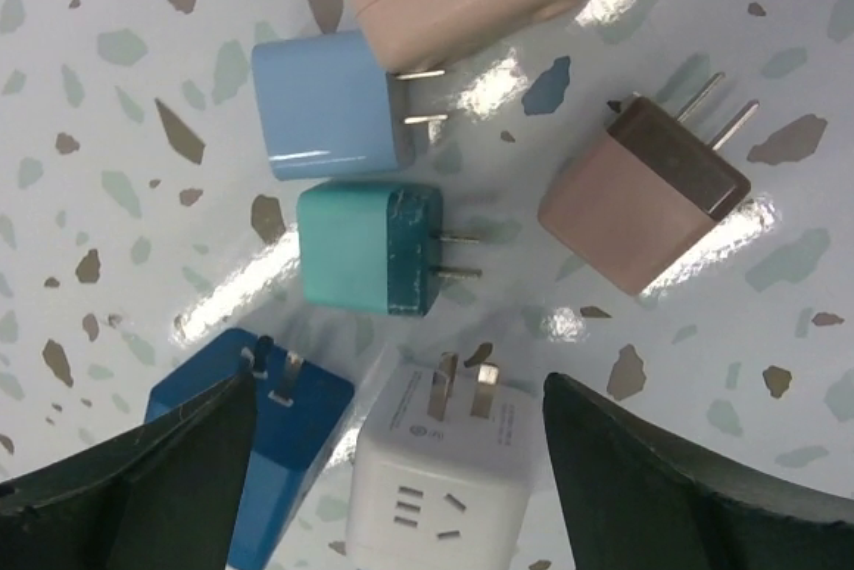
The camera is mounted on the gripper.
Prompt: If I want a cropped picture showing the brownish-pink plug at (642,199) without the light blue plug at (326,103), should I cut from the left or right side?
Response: left

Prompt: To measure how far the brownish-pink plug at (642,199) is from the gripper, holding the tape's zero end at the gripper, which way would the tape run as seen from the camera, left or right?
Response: right

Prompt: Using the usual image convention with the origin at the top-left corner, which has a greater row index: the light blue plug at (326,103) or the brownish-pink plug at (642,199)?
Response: the brownish-pink plug

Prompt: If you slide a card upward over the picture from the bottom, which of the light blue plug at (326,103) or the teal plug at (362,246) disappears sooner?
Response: the teal plug

